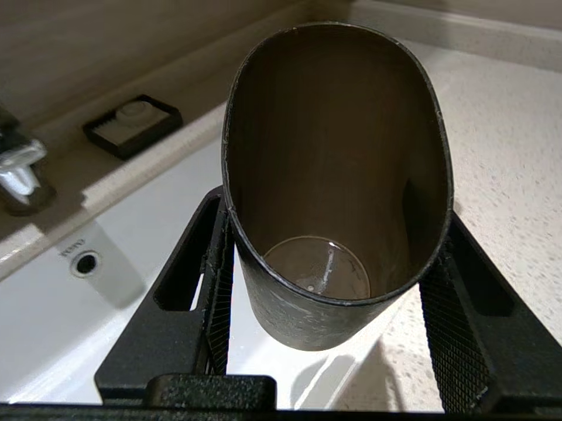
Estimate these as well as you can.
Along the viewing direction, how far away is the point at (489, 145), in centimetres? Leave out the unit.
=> 41.3
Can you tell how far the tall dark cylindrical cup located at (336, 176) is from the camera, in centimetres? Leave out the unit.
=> 16.4
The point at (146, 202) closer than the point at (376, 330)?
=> No
